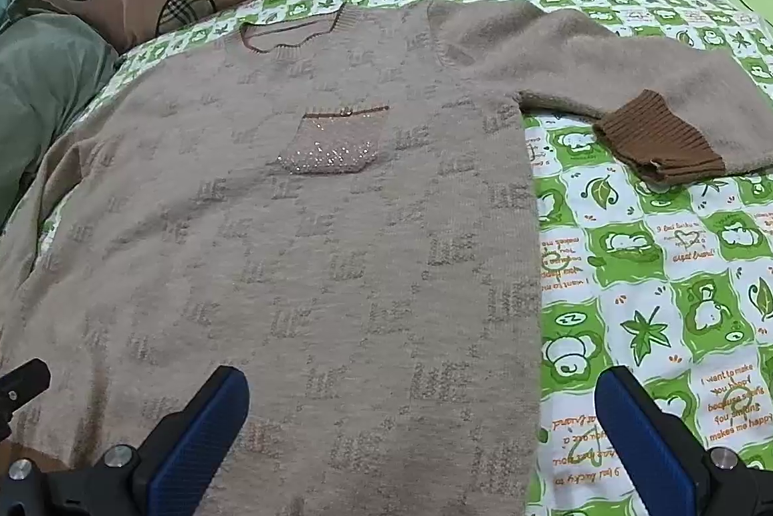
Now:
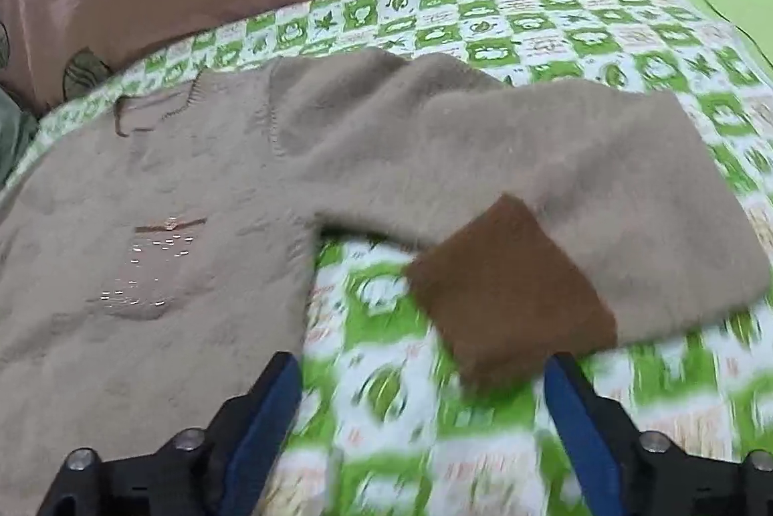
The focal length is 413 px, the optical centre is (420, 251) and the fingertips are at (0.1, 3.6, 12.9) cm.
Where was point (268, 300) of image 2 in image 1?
[492, 143]
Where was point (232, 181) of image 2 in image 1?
[406, 82]
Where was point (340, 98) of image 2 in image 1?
[498, 31]
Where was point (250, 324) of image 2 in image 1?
[483, 158]
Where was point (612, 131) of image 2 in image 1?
[697, 67]
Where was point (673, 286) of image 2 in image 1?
[748, 146]
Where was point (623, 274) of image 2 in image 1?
[721, 138]
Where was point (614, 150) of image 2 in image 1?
[703, 77]
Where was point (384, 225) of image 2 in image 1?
[569, 104]
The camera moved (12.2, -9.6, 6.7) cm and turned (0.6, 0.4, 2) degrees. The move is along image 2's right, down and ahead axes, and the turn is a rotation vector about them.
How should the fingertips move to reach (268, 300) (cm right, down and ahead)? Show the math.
Same point in image 1: (492, 143)
Lens distortion: small
Corrected for the turn = (492, 143) rotated by (-0.6, -0.4, -2) degrees = (485, 145)
Parallax in x = 485 − 268 = 217 px
Pixels from centre = 485 − 420 = 65 px
Depth = (focal length × move right − pixels from centre × move ahead) / parallax = (413 × 12.2 − 65 × 6.7) / 217 = (5038.6 − 435.5) / 217 = 4603.1 / 217 = 21.2 cm
Right of the camera ≈ -8.2 cm
Down from the camera ≈ 2.7 cm
Offset = (right, down, depth) − fingertips = (-8.2, 2.7, 21.2) − (0.1, 3.6, 12.9) = (-8.3, -0.9, 8.3) cm
Would the fingertips close on that exact spot? no
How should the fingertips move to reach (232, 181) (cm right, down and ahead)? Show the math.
Same point in image 1: (406, 82)
Lens distortion: too large to triangulate
Depth by eye ≈ 28.1 cm
Right of the camera ≈ -13.9 cm
Down from the camera ≈ -5.2 cm
Offset = (right, down, depth) − fingertips = (-13.9, -5.2, 28.1) − (0.1, 3.6, 12.9) = (-14.0, -8.8, 15.2) cm
Would the fingertips close on that exact spot? no
